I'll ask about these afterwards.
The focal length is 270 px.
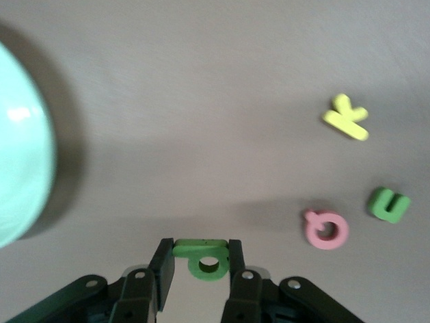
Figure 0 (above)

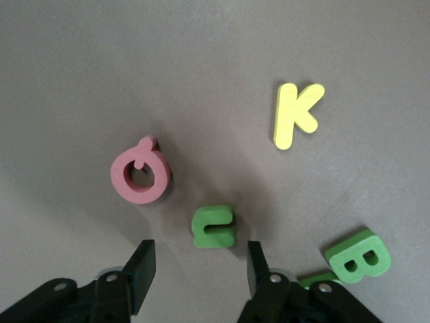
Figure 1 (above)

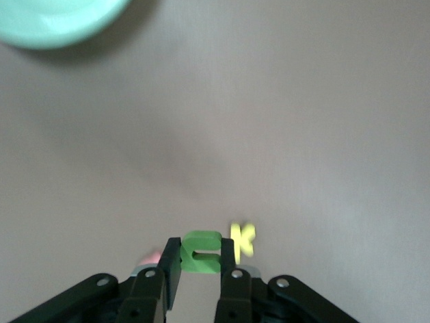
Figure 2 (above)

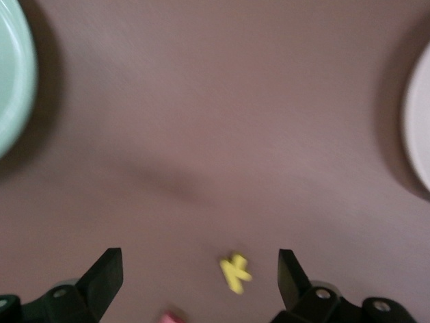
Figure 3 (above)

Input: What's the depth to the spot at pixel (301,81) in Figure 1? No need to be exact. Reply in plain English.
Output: Its depth is about 5 inches.
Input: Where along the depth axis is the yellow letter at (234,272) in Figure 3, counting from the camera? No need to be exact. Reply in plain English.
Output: Maybe 10 inches.
